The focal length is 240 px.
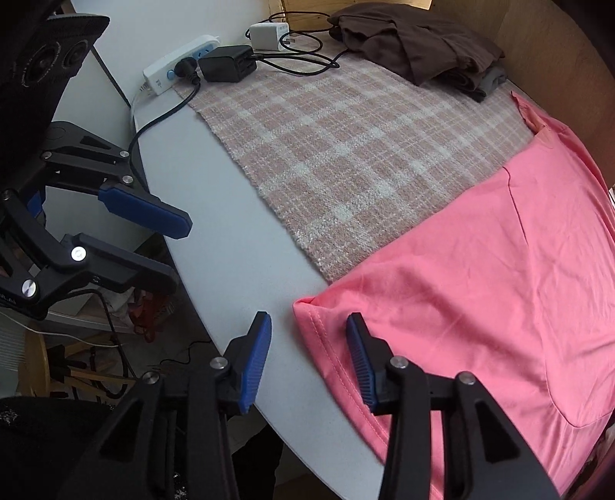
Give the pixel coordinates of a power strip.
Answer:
(170,75)

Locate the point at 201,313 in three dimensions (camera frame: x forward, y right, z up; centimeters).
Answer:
(17.0, -8.4, -4.5)

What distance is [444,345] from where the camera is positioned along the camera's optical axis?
12.8cm

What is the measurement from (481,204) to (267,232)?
0.596 ft

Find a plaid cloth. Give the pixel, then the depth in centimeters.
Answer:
(346, 153), 20.4 centimeters

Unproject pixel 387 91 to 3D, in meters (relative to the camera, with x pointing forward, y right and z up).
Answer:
(0.237, 0.103, 0.214)

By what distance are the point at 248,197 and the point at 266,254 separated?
6.1cm

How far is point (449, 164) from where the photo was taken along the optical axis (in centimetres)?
18.2

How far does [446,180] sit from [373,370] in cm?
17.5

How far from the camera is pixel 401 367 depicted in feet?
0.252

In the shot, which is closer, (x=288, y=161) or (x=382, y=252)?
(x=382, y=252)

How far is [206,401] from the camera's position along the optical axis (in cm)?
6.1

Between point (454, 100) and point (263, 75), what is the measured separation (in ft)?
0.970

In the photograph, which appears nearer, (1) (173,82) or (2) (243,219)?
(2) (243,219)

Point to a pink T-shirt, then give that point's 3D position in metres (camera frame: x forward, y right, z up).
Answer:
(480,292), at (0.133, 0.122, -0.025)

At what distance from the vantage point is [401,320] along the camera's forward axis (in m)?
0.138

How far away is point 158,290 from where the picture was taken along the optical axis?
0.399 ft

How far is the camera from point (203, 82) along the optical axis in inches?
12.76

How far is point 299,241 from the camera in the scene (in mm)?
178

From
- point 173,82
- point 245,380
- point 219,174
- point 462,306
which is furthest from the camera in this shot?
point 173,82
